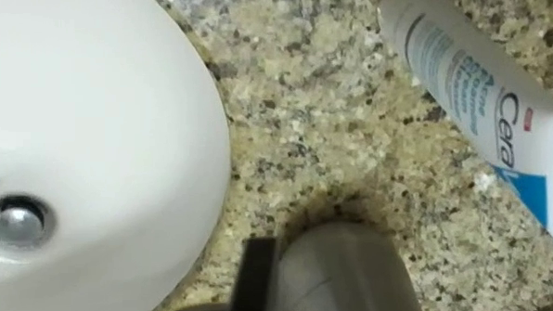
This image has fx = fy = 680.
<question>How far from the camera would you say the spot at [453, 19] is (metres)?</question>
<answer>0.311</answer>
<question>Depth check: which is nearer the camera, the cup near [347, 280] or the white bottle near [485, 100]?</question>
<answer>white bottle</answer>
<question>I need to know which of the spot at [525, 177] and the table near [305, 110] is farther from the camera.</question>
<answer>table near [305, 110]</answer>
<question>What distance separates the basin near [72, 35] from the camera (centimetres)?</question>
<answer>37.2</answer>
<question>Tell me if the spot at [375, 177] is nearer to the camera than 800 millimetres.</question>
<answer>yep</answer>
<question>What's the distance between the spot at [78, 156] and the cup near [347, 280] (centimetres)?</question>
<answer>17.2</answer>
